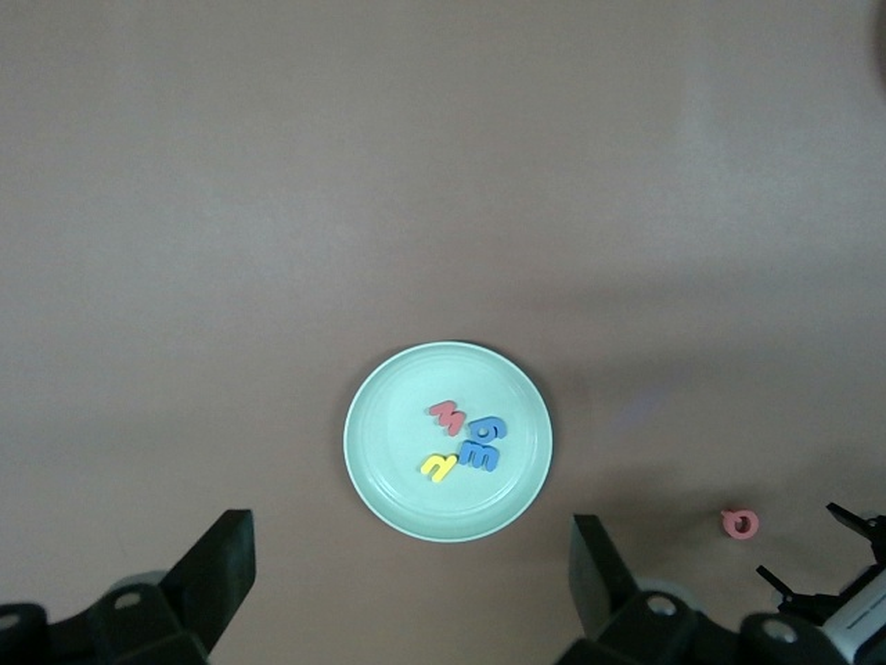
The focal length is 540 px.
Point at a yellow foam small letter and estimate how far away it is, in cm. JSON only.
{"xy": [438, 463], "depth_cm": 53.3}
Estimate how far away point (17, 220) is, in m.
0.51
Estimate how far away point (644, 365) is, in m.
0.53
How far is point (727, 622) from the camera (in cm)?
57.1
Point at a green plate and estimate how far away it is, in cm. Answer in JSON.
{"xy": [493, 481], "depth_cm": 53.9}
